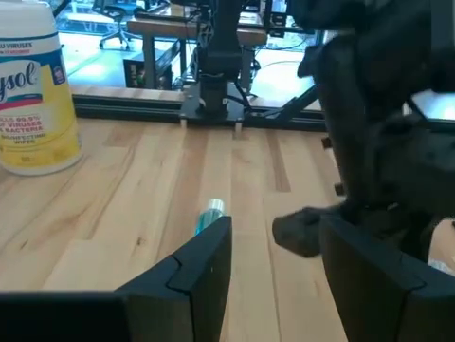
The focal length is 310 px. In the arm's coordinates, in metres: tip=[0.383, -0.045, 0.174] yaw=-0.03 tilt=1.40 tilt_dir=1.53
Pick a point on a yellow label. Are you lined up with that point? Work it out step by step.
Yellow label: at (17, 90)
Where the gripper would land if it went straight down: below the picture
Error right in the picture ≈ -0.288 m
Error up in the picture ≈ 0.275 m
Picture right, in the arm's axes = (cos(yaw), sin(yaw)) = (cos(-0.03), sin(-0.03)) = (1.000, -0.030)
Picture up, in the arm's axes = (-sin(yaw), cos(yaw)) = (0.030, 1.000)
Move = error right * picture right + error up * picture up = -0.288 * (1.000, -0.030) + 0.275 * (0.030, 1.000) = (-0.280, 0.284) m
New position = tip + move = (0.383, -0.045) + (-0.280, 0.284) = (0.103, 0.239) m
Length of the move = sqrt((-0.280)^2 + 0.284^2) = 0.399 m
Lined up (within 0.02 m)? 0.399 >= 0.02, so no
